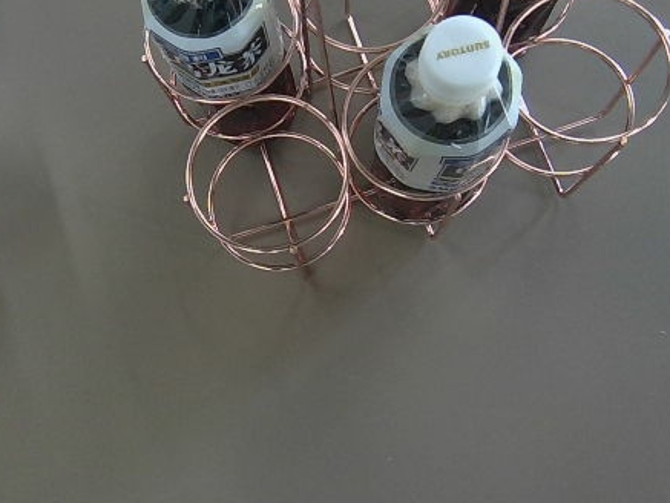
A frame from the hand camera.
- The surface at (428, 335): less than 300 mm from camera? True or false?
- false
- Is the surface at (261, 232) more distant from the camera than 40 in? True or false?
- false
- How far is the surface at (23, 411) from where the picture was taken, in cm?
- Approximately 47.2 cm.
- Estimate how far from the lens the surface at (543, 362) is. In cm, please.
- Looks like 46.7 cm.
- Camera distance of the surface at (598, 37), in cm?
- It's about 50.7 cm away.
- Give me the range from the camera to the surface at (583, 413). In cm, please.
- It's about 46.0 cm away.
